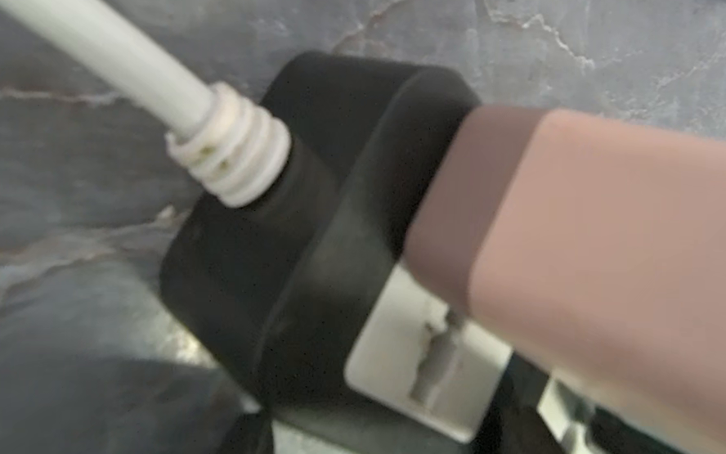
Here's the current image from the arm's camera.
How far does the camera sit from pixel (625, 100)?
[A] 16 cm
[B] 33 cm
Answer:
A
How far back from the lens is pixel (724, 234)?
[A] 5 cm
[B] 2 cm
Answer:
A
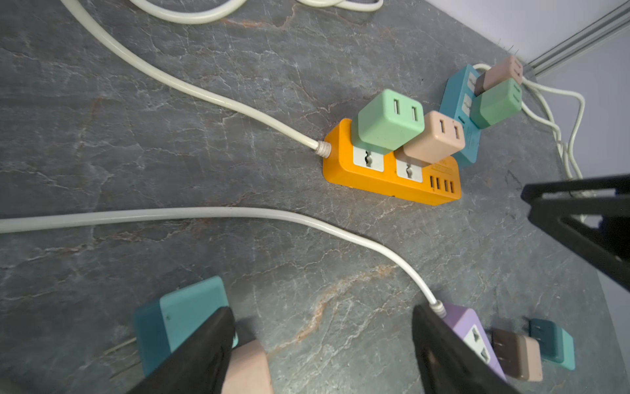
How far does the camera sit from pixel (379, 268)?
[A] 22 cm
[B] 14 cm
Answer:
A
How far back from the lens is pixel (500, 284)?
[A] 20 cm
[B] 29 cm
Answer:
B
